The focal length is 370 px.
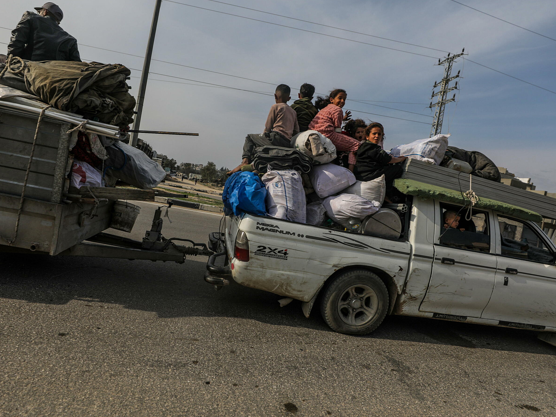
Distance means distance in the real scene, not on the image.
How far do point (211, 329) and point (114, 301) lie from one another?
1.20 metres

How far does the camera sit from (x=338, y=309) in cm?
423

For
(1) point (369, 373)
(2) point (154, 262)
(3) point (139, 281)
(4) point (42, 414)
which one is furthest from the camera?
(2) point (154, 262)

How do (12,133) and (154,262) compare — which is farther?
(154,262)

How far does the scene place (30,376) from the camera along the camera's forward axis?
8.38ft

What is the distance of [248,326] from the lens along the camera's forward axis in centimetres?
405

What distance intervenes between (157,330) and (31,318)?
115 centimetres

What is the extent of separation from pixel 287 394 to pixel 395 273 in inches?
77.7

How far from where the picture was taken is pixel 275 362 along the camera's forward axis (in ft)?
11.1

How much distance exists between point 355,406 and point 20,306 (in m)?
3.26

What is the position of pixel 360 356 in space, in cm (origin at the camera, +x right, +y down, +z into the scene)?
(84, 151, 384)

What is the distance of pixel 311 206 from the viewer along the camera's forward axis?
15.1ft

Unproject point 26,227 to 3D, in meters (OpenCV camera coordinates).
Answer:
(-2.58, 0.20, 3.71)

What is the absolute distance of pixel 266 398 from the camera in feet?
9.28

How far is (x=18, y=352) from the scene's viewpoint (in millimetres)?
2795

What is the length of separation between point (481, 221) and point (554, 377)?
1.84m

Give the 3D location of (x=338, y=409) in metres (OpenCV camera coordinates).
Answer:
(0.46, 1.54, 2.87)

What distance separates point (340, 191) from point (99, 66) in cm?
320

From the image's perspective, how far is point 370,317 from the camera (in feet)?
14.1

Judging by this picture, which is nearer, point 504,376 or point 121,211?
point 504,376

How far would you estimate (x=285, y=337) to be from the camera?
3963 mm

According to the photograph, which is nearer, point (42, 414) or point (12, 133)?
point (42, 414)

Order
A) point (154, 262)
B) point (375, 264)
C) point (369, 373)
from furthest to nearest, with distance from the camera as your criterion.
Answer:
point (154, 262) > point (375, 264) > point (369, 373)
